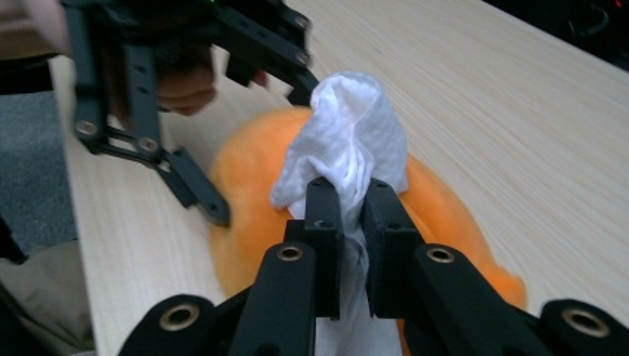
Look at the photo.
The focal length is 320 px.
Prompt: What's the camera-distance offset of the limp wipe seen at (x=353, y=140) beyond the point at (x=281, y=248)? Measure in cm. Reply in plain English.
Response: 3.1 cm farther.

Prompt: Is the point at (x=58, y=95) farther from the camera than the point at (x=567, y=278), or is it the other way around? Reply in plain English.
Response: Farther: the point at (x=58, y=95)

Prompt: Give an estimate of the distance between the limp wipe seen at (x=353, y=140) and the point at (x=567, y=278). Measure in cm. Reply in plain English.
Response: About 21.5 cm apart.

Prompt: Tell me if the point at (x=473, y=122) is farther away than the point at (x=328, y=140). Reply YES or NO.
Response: YES

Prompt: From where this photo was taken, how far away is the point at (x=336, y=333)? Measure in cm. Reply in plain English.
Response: That's 8.4 cm.

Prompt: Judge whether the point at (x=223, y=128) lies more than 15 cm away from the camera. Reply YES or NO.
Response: YES

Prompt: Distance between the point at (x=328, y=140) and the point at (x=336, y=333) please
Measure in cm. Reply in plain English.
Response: 5.4 cm or so.

